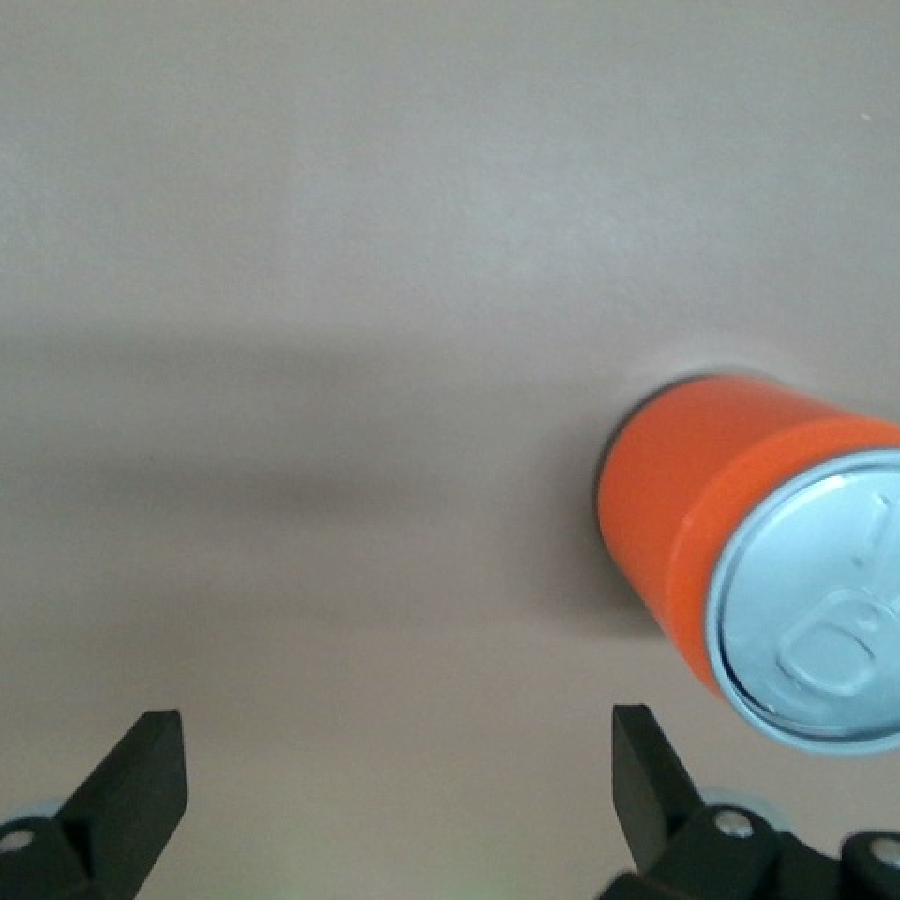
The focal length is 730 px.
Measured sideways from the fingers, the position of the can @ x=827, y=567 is 7.9 in right.
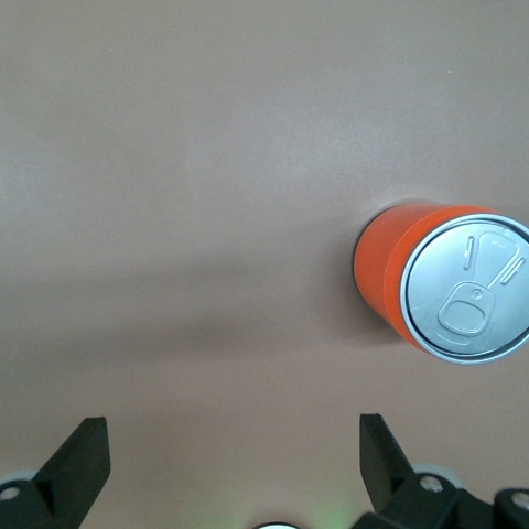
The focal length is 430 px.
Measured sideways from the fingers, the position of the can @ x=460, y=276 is 8.8 in right.
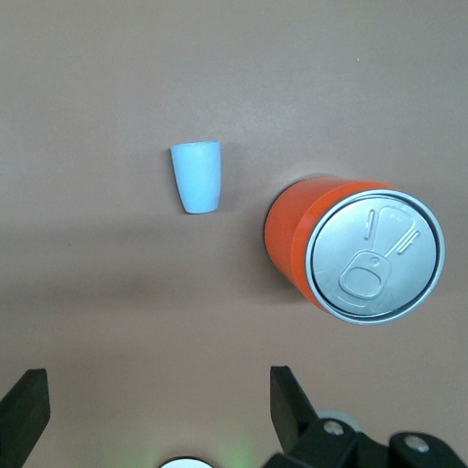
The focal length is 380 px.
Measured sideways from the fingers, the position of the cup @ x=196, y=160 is 1.2 in right.
